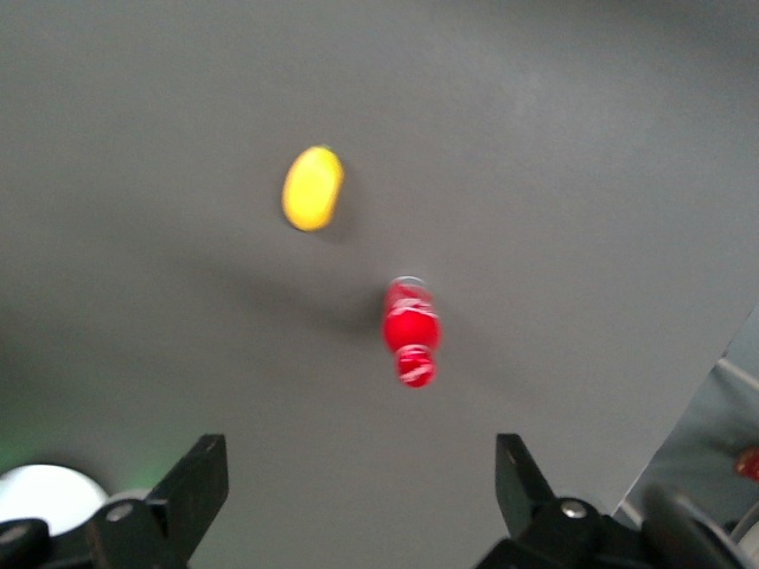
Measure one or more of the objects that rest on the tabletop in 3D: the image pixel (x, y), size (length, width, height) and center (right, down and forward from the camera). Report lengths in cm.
1. red bottle: [412, 332], [4.5, 3.3, 18.7], [2.7, 3.1, 41.3] cm

